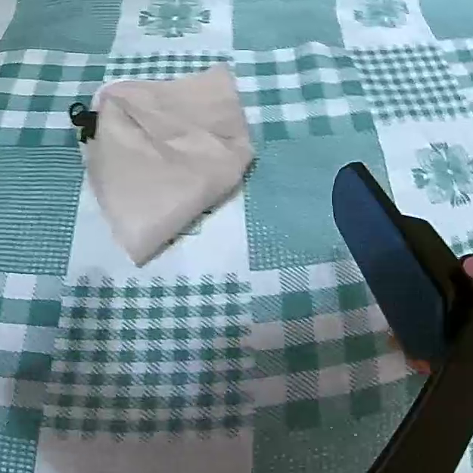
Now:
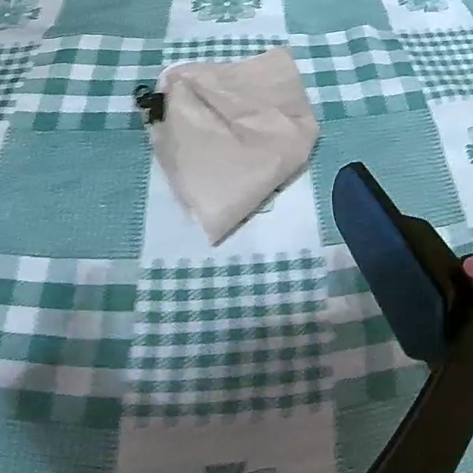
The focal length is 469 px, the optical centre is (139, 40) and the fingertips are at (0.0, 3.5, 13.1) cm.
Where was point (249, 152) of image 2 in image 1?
[175, 174]
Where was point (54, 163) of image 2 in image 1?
out of view
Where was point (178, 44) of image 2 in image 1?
[121, 59]
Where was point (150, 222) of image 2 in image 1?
[77, 240]
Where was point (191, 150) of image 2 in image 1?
[118, 169]
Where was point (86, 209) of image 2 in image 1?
[17, 224]
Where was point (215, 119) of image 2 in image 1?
[144, 139]
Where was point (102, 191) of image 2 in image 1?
[33, 207]
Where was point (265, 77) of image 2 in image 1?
[199, 96]
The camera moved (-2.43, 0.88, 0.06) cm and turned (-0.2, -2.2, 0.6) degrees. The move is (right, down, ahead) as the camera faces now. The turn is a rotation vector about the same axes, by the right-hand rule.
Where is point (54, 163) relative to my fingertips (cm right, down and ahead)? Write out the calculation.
Match in image 1: out of view, so can't triangulate
Depth by eye ≈ 22.7 cm
Right of the camera ≈ -4.2 cm
Down from the camera ≈ 6.2 cm
From the fingertips = (right, down, depth) - fingertips = (-4.2, 6.2, 22.7) - (0.0, 3.5, 13.1) = (-4.2, 2.7, 9.6) cm
Between the fingers? no
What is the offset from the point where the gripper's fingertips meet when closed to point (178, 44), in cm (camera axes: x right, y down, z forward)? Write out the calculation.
Match in image 1: (121, 59)
Lens distortion: small
Without the rotation = (121, 59) rotated by (0.2, 2.2, -0.6) degrees = (139, 57)
Disparity in x = 139 - 178 = -39 px
Pixels from centre = 139 - 139 = 0 px
Depth = (focal length × move right - pixels from centre × move ahead) / disparity = (469 × (-2.43) - 0 × 0.06) / (-39) = (-1139.67 - 0) / (-39) = -1139.67 / (-39) = 29.2 cm
Right of the camera = (x - centre x) × depth / focal length = (178 - 139) × 29.2 / 469 = 2.4 cm
Down from the camera = (y - centre y) × depth / focal length = (44 - 40) × 29.2 / 469 = 0.2 cm
From the fingertips = (right, down, depth) - fingertips = (2.4, 0.2, 29.2) - (0.0, 3.5, 13.1) = (2.4, -3.3, 16.1) cm
Between the fingers? no
